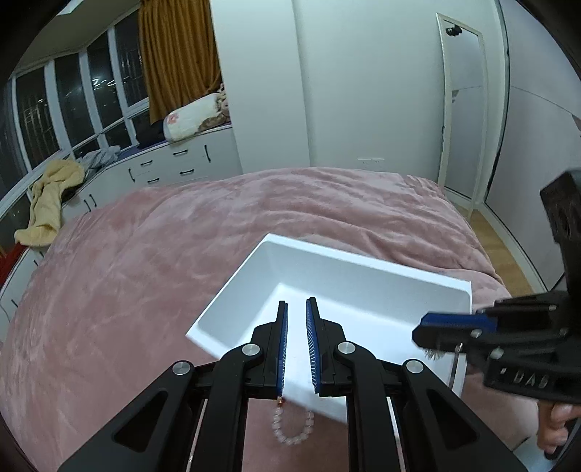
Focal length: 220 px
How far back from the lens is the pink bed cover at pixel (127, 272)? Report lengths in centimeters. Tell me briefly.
Roughly 41.6 cm.
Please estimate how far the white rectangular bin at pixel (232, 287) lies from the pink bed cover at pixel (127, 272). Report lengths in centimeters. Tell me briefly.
33.6 cm or so.
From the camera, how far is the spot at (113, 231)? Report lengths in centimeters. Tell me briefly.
51.2 cm from the camera.
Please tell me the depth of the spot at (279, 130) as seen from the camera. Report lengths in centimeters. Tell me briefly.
That's 101.5 cm.
